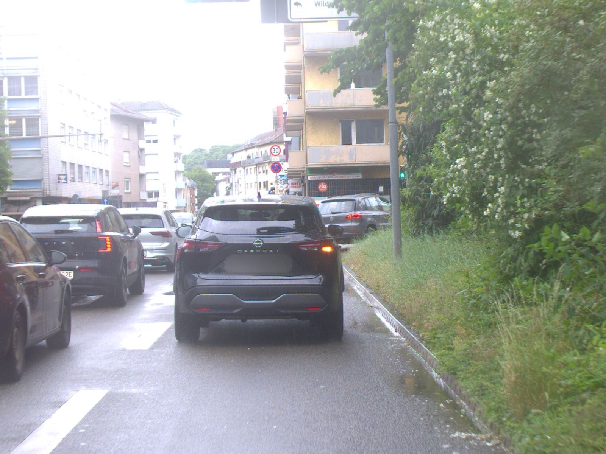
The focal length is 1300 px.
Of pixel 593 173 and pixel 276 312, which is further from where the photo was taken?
pixel 276 312

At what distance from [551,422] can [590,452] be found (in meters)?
0.76

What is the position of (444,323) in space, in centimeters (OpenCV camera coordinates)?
(142, 96, 1300)

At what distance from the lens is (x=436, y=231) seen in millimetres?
24300

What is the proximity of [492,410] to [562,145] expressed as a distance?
1.97 m

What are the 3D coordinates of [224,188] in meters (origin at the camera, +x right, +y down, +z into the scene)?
(-0.79, -0.39, 13.09)

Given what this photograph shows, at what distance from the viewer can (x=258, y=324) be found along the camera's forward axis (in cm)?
1318

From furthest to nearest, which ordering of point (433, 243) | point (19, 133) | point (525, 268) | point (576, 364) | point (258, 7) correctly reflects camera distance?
point (19, 133), point (258, 7), point (433, 243), point (525, 268), point (576, 364)

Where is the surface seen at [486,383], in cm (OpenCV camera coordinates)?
(129, 109, 913)

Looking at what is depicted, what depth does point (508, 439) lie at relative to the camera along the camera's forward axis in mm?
7685

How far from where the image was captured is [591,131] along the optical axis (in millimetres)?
9169

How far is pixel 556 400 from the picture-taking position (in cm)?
764

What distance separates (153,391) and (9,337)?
1292 millimetres

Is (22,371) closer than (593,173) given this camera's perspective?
No

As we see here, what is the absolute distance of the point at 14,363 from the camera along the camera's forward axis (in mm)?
10703

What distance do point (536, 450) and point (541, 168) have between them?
4267 mm

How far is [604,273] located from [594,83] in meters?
1.47

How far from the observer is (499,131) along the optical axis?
10259 millimetres

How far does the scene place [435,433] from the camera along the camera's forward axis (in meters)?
8.50

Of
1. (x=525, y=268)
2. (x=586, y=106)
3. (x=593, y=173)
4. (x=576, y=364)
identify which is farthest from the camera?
(x=525, y=268)

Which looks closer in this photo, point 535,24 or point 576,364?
point 576,364

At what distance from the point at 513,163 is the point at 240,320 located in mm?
3714

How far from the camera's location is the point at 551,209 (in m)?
10.7
